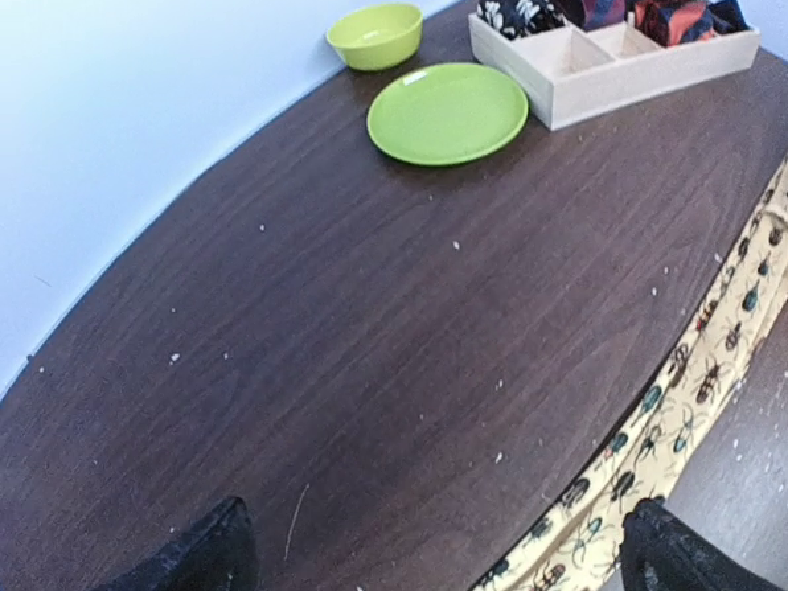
Prompt: State whether the wooden tray @ (577, 76) appears left or right of the gripper.
1) right 2) left
Response: 1

Prompt: Please tell me how far I should go up or down in the end effector's frame to center on the green plate @ (447, 114).
1) 8.4 cm down 2) 8.4 cm up
Response: 2

Prompt: How far is the green plate @ (447, 114) laterally from where the fingertips are?
Response: 0.7 cm to the right

Prompt: Robot self-check: advance 74 cm in gripper direction; still short of the green plate @ (447, 114)?
1) Yes 2) No
Response: 2

